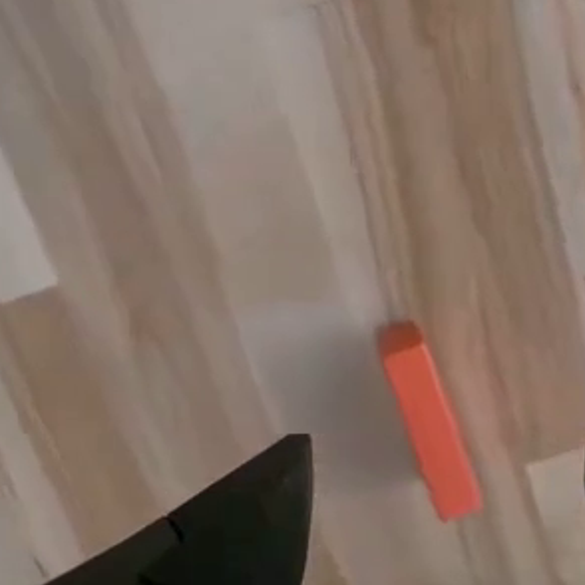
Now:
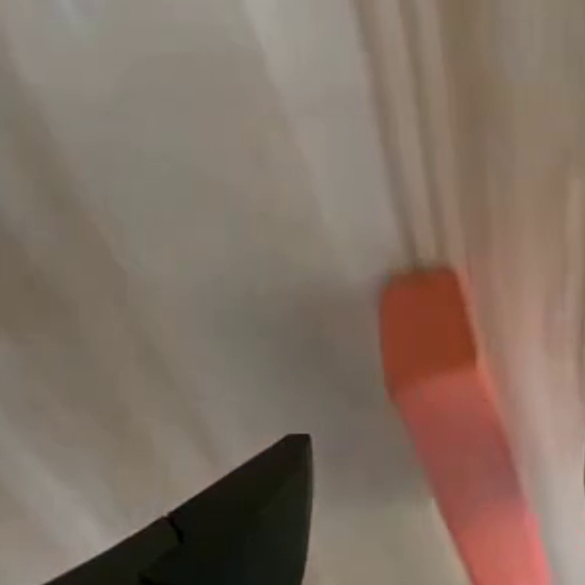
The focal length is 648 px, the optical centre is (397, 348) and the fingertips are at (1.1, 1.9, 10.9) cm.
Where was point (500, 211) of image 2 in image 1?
[436, 292]
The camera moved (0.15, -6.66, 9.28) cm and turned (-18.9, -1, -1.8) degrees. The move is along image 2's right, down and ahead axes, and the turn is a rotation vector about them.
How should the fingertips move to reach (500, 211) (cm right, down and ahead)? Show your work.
Match in image 1: (436, 292)
Lens distortion: small
Corrected for the turn = (436, 292) rotated by (18.9, 1, 1.8) degrees = (457, 63)
Shift in y = 63 − 211 = -148 px
Pixels from centre = 63 − 348 = -285 px
Depth = (focal length × move down − pixels from centre × move ahead) ÷ shift = (648 × (-6.66) − (-285) × 9.28) ÷ (-148) = (-4315.68 − (-2644.8)) ÷ (-148) = -1670.88 ÷ (-148) = 11.3 cm
Right of the camera = (x − centre x) × depth ÷ focal length = (500 − 397) × 11.3 ÷ 648 = 1.8 cm
Down from the camera = (y − centre y) × depth ÷ focal length = (211 − 348) × 11.3 ÷ 648 = -2.4 cm
From the fingertips = (right, down, depth) − fingertips = (1.8, -2.4, 11.3) − (1.1, 1.9, 10.9) = (0.7, -4.3, 0.4) cm
Is that point where the fingertips would close? no
